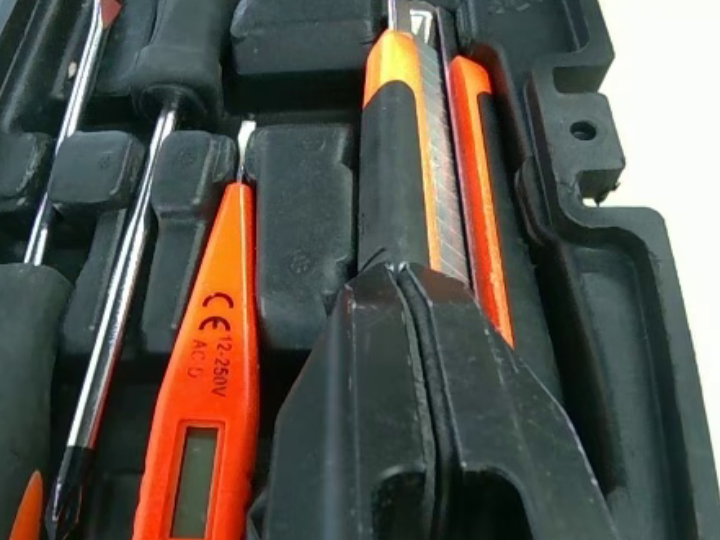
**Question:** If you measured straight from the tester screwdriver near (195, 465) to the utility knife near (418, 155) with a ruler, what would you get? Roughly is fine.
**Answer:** 7 cm

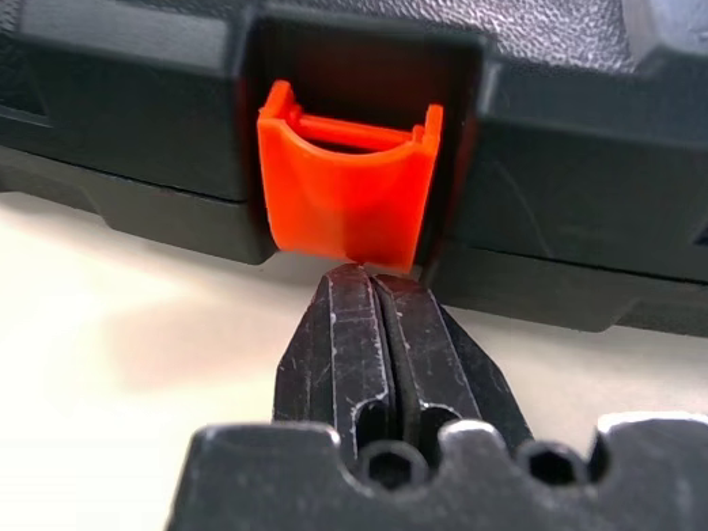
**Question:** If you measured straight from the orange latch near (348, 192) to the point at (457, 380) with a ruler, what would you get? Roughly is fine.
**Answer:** 3 cm

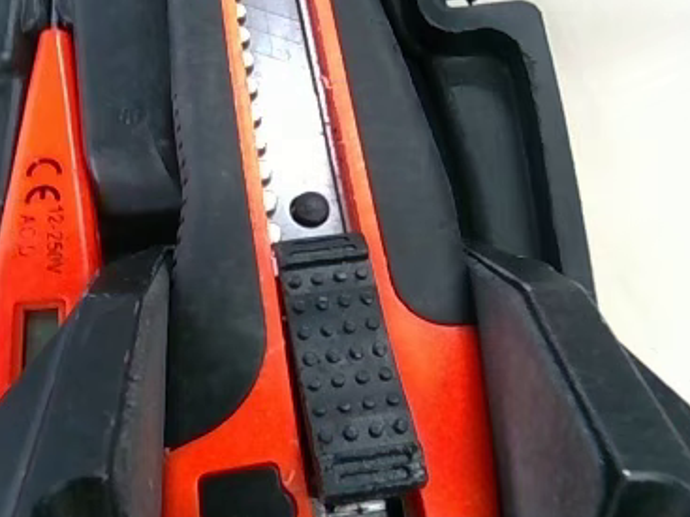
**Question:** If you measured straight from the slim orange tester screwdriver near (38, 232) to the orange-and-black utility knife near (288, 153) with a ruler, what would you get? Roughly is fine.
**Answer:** 4 cm

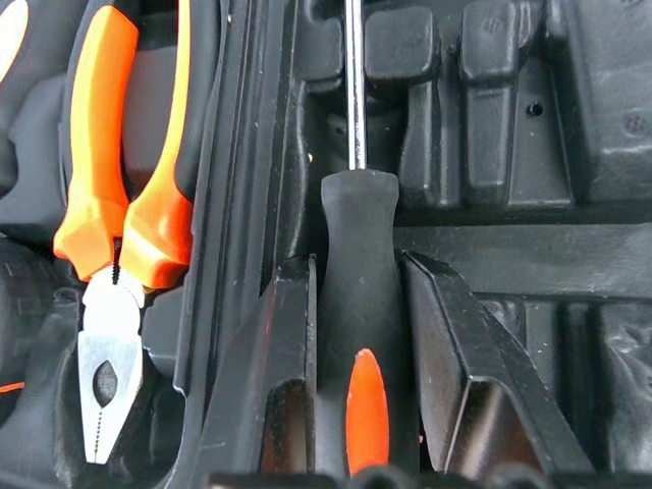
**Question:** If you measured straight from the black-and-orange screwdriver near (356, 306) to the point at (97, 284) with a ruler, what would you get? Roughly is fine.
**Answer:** 8 cm

